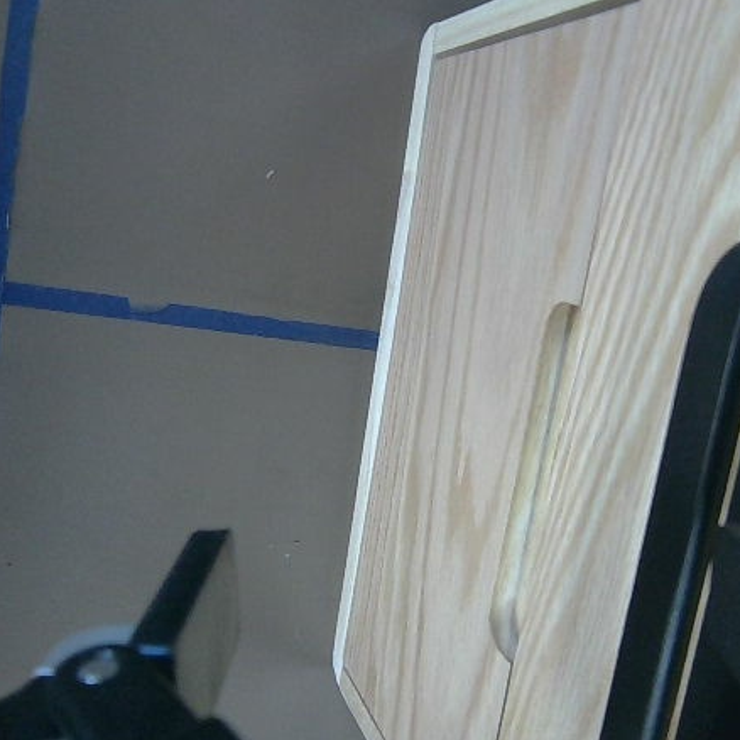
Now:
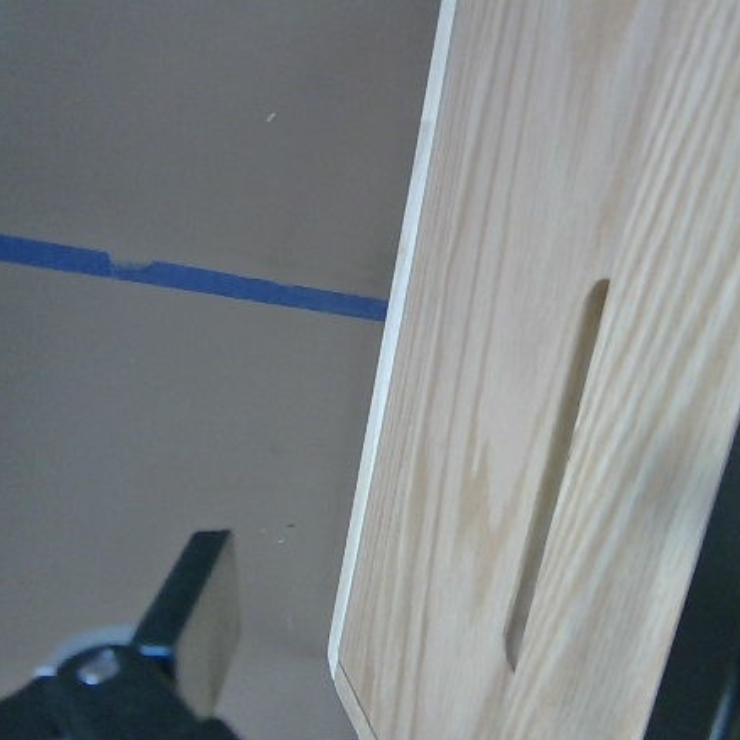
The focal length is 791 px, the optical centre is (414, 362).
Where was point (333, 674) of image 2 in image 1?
[338, 679]
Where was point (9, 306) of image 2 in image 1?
[40, 348]
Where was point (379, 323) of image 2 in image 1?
[371, 351]
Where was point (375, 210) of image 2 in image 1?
[364, 251]
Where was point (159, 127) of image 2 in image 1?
[171, 185]
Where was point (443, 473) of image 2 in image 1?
[433, 482]
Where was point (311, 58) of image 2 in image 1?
[303, 120]
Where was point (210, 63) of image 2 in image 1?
[215, 128]
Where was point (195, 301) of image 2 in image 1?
[205, 338]
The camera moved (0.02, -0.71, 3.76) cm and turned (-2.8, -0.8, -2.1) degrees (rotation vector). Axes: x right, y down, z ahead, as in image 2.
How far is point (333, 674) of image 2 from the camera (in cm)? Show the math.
Match in image 1: (338, 679)
Lens distortion: small
With the camera's turn undone = (338, 679) rotated by (2.8, 0.8, 2.1) degrees = (340, 632)
Disparity in y = 632 − 674 = -42 px
Pixels from centre = 632 − 362 = 270 px
Depth = (focal length × move down − pixels from centre × move ahead) / disparity = (791 × (-0.71) − 270 × 3.76) / (-42) = (-561.61 − 1015.2) / (-42) = -1576.81 / (-42) = 37.5 cm
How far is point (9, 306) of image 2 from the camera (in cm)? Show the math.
Match in image 1: (40, 348)
Lens distortion: small
With the camera's turn undone = (40, 348) rotated by (2.8, 0.8, 2.1) degrees = (54, 296)
Disparity in x = 54 − 9 = 45 px
Pixels from centre = 54 − 414 = -360 px
Depth = (focal length × move right − pixels from centre × move ahead) / disparity = (791 × 0.02 − (-360) × 3.76) / 45 = (15.82 − (-1353.6)) / 45 = 1369.42 / 45 = 30.4 cm
